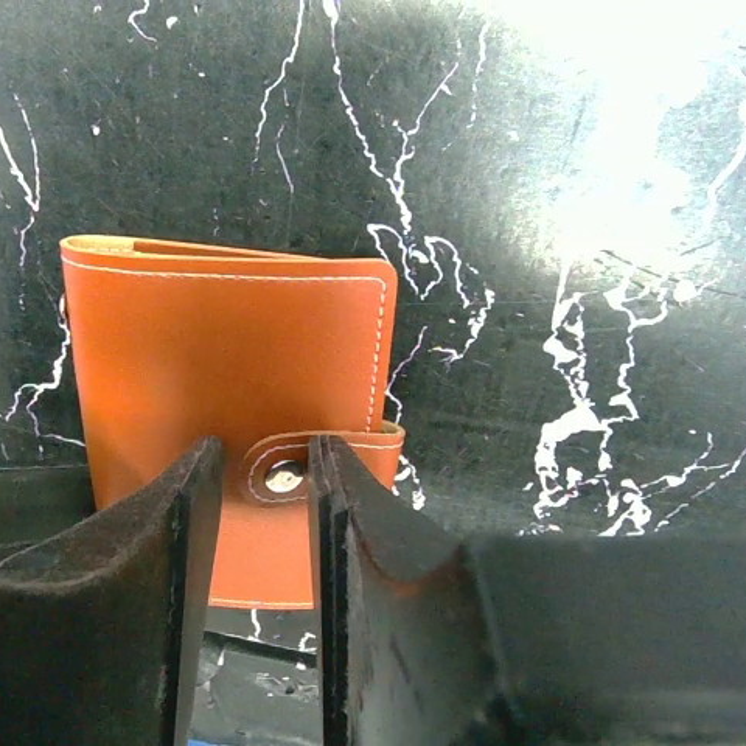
In the approach direction, what's the distance between the fingertips and the card holder near (250, 348)? I need it in mm. A rough figure will do.
12 millimetres.
aim check on the card holder near (250, 348), tolerance 40 millimetres
Yes.
